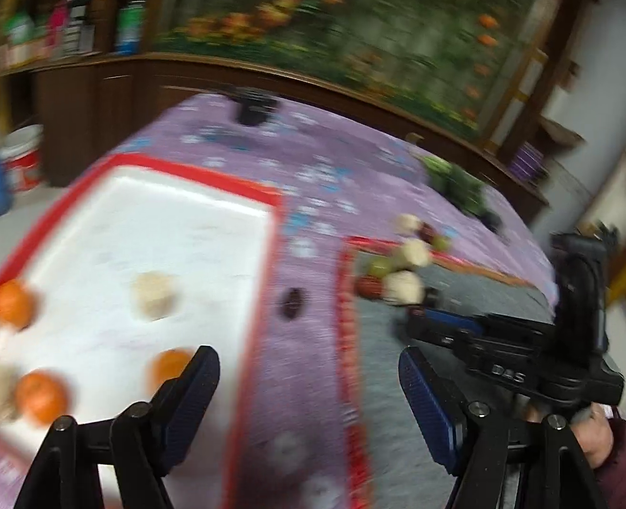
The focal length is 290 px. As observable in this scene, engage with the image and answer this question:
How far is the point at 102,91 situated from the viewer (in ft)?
3.009

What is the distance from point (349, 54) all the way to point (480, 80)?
70.6 cm

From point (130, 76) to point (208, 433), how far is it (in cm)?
145.5

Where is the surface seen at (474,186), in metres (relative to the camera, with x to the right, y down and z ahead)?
(0.301, -0.131, 0.482)

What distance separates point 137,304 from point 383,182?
15.07 inches

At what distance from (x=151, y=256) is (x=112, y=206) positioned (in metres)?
0.085

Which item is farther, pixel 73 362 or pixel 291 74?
pixel 291 74

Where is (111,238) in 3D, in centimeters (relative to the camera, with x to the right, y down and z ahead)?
(-17.3, -1.7, 21.1)

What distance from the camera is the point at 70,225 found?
20.0 cm

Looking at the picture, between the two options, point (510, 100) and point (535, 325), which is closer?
point (535, 325)

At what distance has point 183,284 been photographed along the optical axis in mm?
206

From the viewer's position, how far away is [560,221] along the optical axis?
1.326 meters

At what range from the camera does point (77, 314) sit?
154mm

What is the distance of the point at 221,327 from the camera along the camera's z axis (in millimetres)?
192

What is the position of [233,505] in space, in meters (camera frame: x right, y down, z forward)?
(-0.043, 0.135, 0.112)

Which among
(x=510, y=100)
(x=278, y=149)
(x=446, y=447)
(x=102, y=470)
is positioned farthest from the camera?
(x=510, y=100)

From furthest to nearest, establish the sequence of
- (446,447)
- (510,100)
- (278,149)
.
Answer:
(510,100), (278,149), (446,447)

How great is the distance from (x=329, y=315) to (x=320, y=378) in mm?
58

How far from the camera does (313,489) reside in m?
0.131

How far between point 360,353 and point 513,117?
1801 millimetres

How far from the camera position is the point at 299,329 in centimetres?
21.5

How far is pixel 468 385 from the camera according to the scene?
0.216m

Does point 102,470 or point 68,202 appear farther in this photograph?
point 68,202
